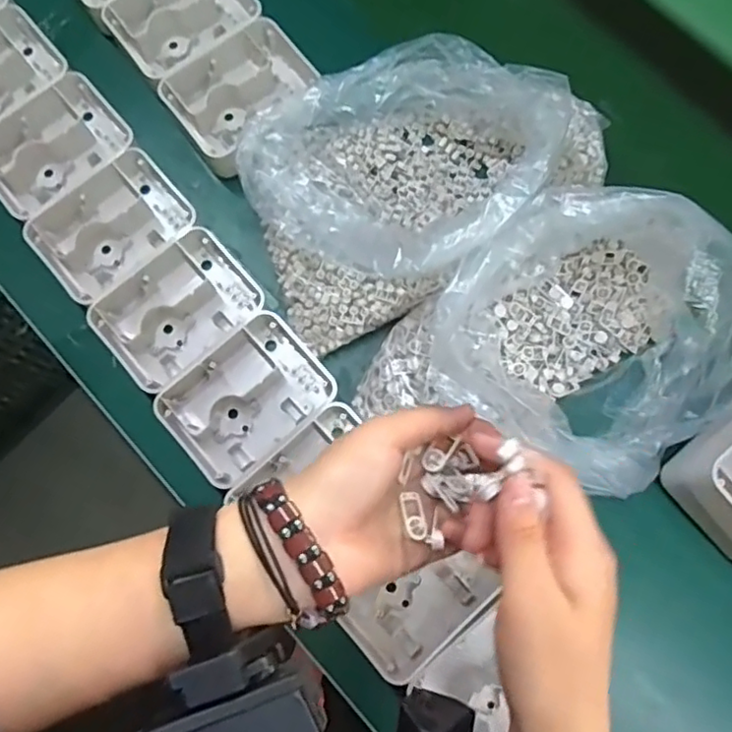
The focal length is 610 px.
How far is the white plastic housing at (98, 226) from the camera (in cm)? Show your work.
Endpoints: (50, 271), (168, 180)
True size: about 13.4 cm
Apparent size = sqrt((168 - 50)^2 + (271 - 180)^2) = 149 px
Distance = focal length * true size / apparent size = 610 * 13.4 / 149 = 54.9 cm
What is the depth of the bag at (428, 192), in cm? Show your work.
Endpoints: (278, 284), (600, 115)
True size: about 30.0 cm
Apparent size = sqrt((600 - 278)^2 + (284 - 115)^2) = 364 px
Distance = focal length * true size / apparent size = 610 * 30.0 / 364 = 50.3 cm
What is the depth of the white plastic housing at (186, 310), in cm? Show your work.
Endpoints: (115, 356), (235, 260)
True size: about 13.4 cm
Apparent size = sqrt((235 - 115)^2 + (356 - 260)^2) = 154 px
Distance = focal length * true size / apparent size = 610 * 13.4 / 154 = 53.1 cm
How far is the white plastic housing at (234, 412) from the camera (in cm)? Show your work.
Endpoints: (185, 452), (309, 350)
True size: about 13.6 cm
Apparent size = sqrt((309 - 185)^2 + (452 - 350)^2) = 161 px
Distance = focal length * true size / apparent size = 610 * 13.6 / 161 = 51.5 cm
